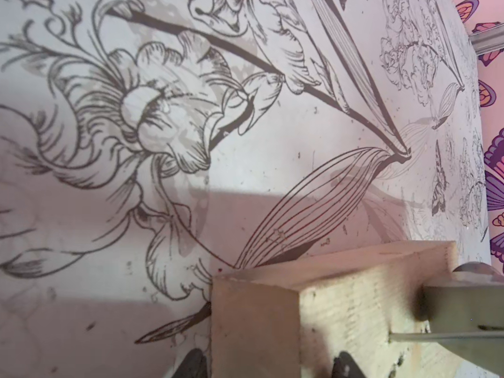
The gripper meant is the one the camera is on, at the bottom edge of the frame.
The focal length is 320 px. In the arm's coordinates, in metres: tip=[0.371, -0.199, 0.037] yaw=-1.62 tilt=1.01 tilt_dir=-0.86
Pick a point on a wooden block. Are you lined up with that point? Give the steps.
Wooden block: at (315, 307)
Spot straight below the gripper: (271, 367)
Error right in the picture ≈ 0.000 m
Error up in the picture ≈ 0.018 m
Picture right, in the arm's axes = (cos(yaw), sin(yaw)) = (cos(-1.62), sin(-1.62)) = (-0.049, -0.999)
Picture up, in the arm's axes = (-sin(yaw), cos(yaw)) = (0.999, -0.049)
Move = error right × picture right + error up × picture up = 0.000 × (-0.049, -0.999) + 0.018 × (0.999, -0.049) = (0.018, -0.001) m
New position = tip + move = (0.371, -0.199) + (0.018, -0.001) = (0.389, -0.200) m
Distance to move = √(0.018² + (-0.001)²) = 0.018 m
Lined up (within 0.02 m)? 0.018 < 0.02, so yes
